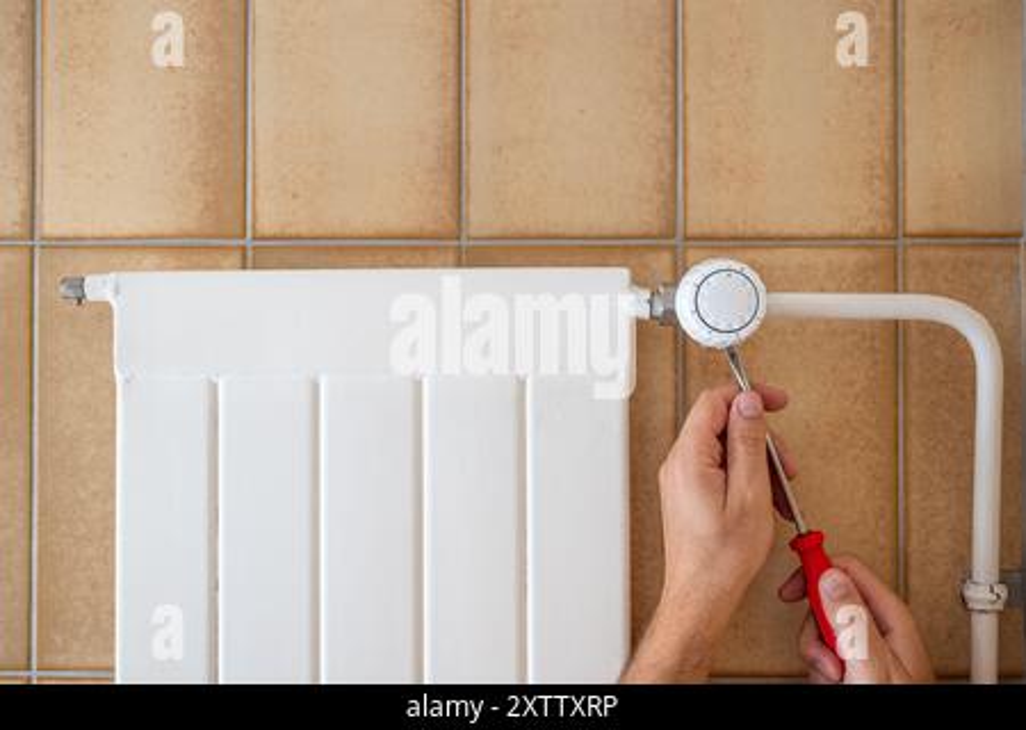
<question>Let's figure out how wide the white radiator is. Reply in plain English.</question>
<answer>About 0.287 m.</answer>
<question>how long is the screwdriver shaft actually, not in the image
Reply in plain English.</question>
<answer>around 0.113 m</answer>
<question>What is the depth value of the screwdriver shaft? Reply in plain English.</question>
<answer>I'd say 0.602 m.</answer>
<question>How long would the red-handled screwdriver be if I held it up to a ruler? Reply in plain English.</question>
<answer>My estimate is 0.187 m.</answer>
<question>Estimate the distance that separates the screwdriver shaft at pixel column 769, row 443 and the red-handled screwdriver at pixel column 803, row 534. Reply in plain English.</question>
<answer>The distance is about 0.058 m.</answer>
